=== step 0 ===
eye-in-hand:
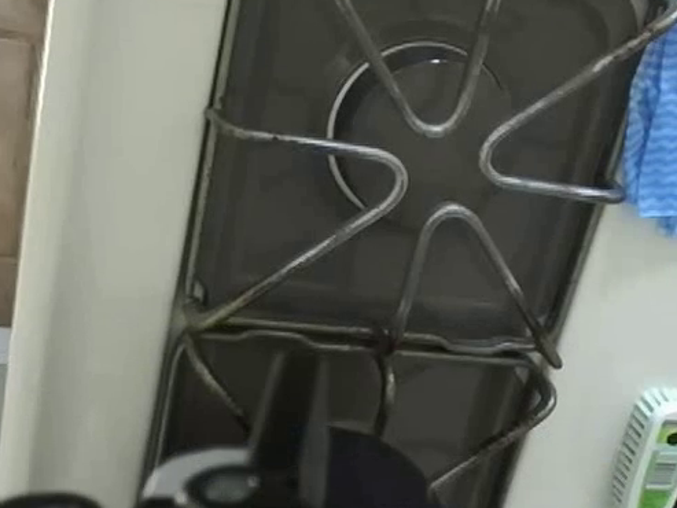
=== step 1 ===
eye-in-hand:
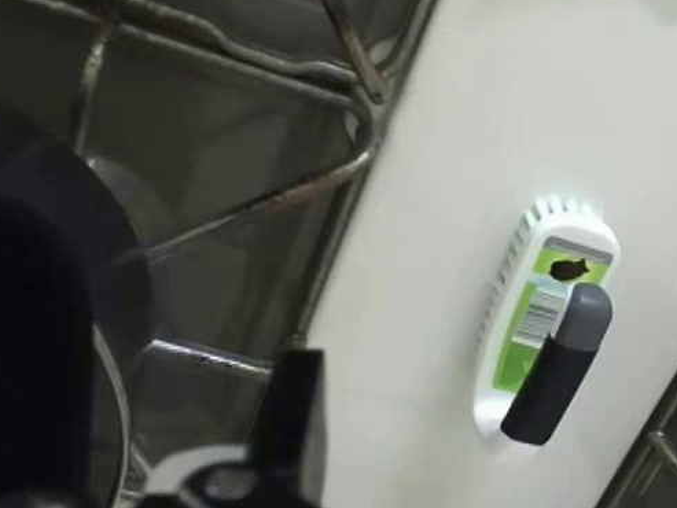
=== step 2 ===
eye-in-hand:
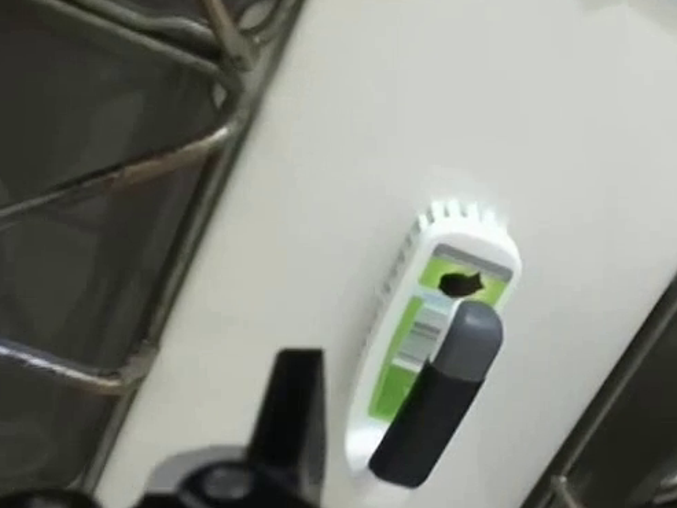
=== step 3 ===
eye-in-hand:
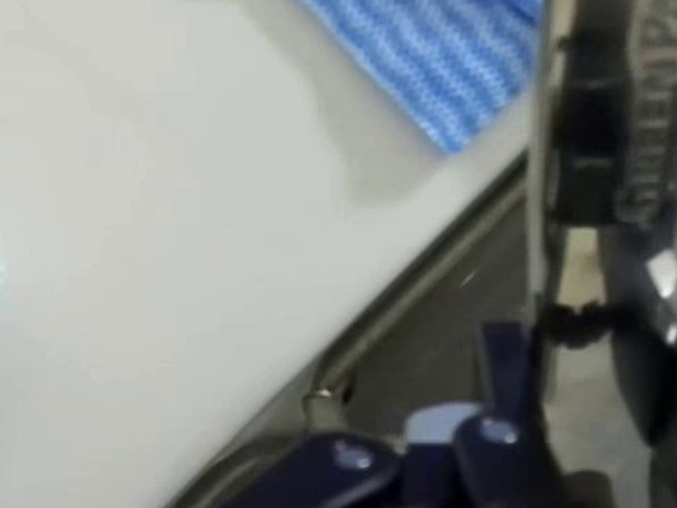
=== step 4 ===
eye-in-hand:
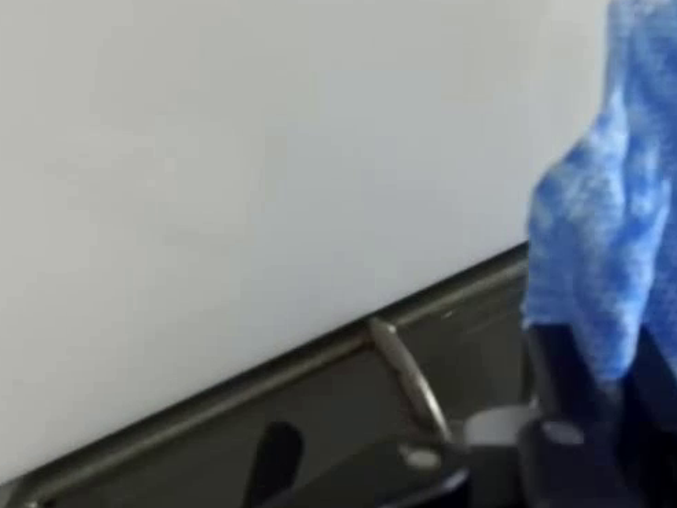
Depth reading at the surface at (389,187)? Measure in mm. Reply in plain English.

About 257 millimetres from the camera.

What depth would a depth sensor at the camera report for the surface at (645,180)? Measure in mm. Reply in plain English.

143 millimetres or so.

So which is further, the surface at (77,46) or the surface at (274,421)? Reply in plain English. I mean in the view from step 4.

Farther: the surface at (274,421)

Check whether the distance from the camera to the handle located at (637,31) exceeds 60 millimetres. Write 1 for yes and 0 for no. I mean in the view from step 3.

1

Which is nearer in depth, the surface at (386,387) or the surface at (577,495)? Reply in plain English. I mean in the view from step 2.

The surface at (386,387), it seems.

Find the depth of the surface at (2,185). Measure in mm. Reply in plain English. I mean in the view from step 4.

Looks like 233 millimetres.

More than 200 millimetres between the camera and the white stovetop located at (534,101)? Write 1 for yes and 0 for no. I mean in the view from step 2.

1

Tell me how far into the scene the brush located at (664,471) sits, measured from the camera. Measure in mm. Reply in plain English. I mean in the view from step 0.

The brush located at (664,471) sits about 588 millimetres away.

